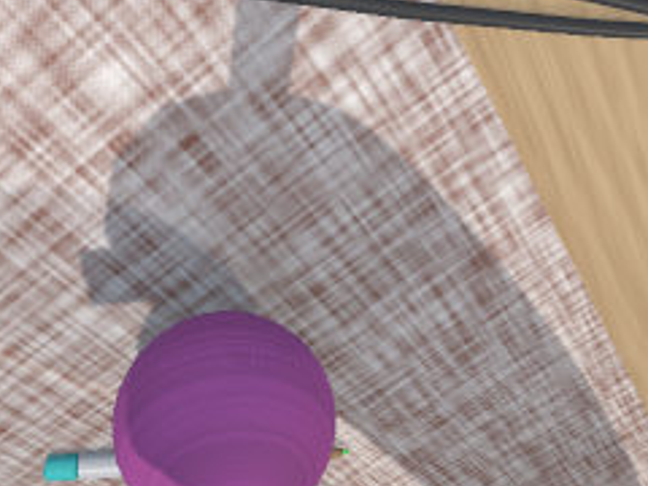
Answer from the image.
<question>Can you tell how far the ball located at (x=222, y=425) is from the camera? Answer in a sentence.</question>
<answer>From where the picture was taken, the ball located at (x=222, y=425) is about 137 mm away.</answer>
<question>What's the depth of the spot at (x=506, y=201) in this frame? Answer in a sentence.</question>
<answer>The spot at (x=506, y=201) sits 191 mm from the camera.</answer>
<question>Where along the depth axis is the spot at (x=63, y=60), counting from the camera? Answer in a sentence.</question>
<answer>From where the picture was taken, the spot at (x=63, y=60) is about 144 mm away.</answer>
<question>Checking: how far is the spot at (x=176, y=463) from my camera right now? Answer in a sentence.</question>
<answer>Judging by eye, the spot at (x=176, y=463) is 137 mm from the camera.</answer>
<question>Camera distance of the spot at (x=203, y=274)? Answer in a sentence.</question>
<answer>The camera's distance to the spot at (x=203, y=274) comes out to 181 mm.</answer>
<question>Let me know the depth of the spot at (x=579, y=98). Answer in a sentence.</question>
<answer>The spot at (x=579, y=98) has a depth from the camera of 179 mm.</answer>
<question>Identify whichever of the spot at (x=6, y=14) and the spot at (x=514, y=103) lies farther from the camera. Answer in a sentence.</question>
<answer>Between the spot at (x=6, y=14) and the spot at (x=514, y=103), the object deeper in the scene is the spot at (x=514, y=103).</answer>
<question>How far off is the spot at (x=579, y=98) from the ball located at (x=222, y=425)? Answer in a sentence.</question>
<answer>Measured in 3D, the distance from the ball located at (x=222, y=425) to the spot at (x=579, y=98) is 143 mm.</answer>
